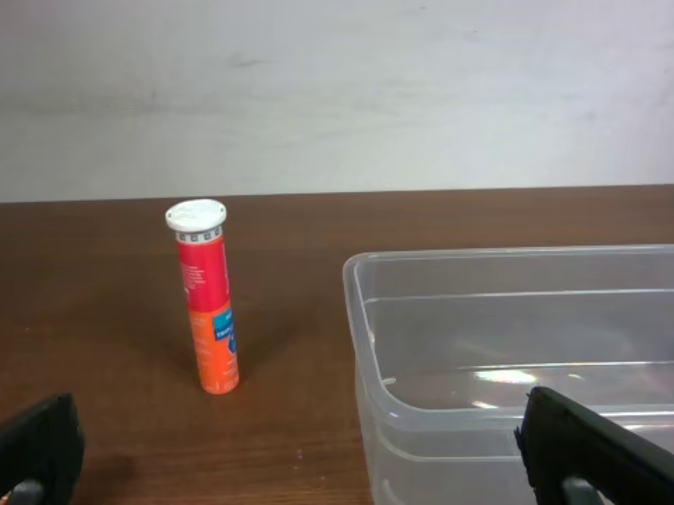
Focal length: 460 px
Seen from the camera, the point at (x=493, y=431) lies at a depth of 7.7in.
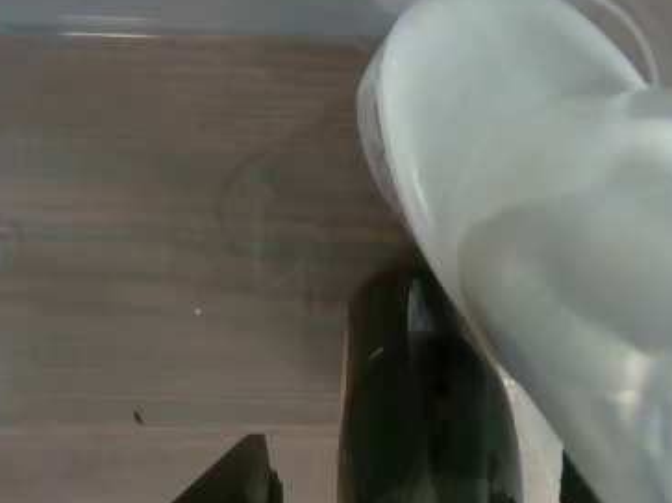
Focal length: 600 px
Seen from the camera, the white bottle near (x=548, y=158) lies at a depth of 5.1in.
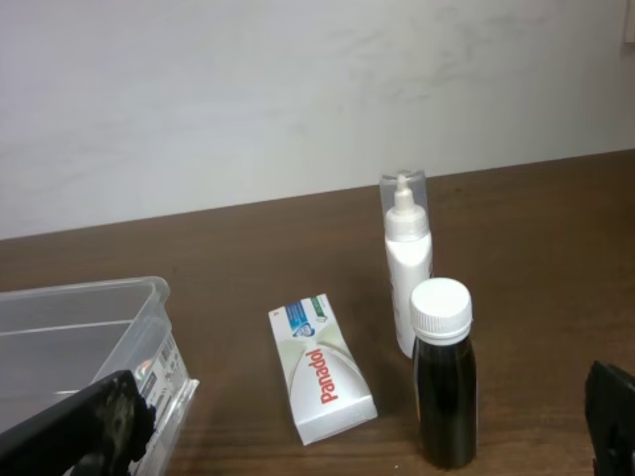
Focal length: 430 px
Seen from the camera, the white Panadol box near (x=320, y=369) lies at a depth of 11.8in.
